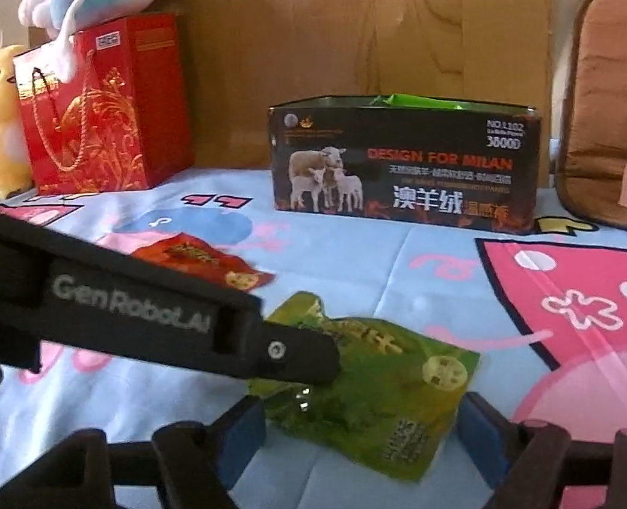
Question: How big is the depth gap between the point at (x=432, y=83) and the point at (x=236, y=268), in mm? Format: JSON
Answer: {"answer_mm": 168}

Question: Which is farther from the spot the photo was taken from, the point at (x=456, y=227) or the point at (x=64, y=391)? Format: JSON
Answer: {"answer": "point at (x=456, y=227)"}

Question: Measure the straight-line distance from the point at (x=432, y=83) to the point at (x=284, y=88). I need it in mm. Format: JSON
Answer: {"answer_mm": 163}

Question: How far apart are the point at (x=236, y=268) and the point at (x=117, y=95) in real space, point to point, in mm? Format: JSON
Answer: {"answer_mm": 296}

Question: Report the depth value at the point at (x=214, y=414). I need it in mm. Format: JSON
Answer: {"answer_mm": 163}

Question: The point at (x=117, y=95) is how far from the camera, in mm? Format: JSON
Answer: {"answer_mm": 426}

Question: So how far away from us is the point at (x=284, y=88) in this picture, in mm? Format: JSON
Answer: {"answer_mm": 483}

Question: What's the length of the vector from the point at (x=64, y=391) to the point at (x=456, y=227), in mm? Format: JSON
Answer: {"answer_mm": 260}

